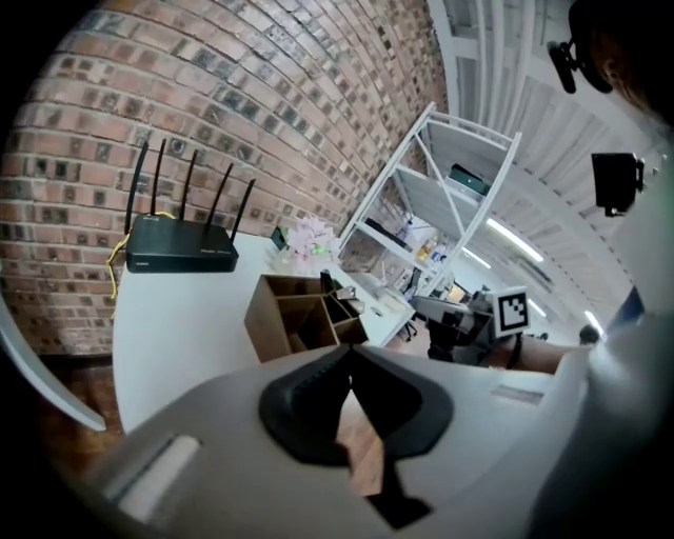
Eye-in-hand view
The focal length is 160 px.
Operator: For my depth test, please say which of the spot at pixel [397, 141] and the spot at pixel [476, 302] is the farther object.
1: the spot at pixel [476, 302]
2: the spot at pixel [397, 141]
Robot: 2
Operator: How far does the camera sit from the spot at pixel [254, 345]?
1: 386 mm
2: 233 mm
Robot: 2
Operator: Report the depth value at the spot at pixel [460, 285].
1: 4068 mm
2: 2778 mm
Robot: 1
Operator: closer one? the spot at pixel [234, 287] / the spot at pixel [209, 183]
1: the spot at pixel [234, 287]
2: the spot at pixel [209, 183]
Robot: 1
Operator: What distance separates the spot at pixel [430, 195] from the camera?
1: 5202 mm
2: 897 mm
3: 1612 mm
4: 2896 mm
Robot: 2
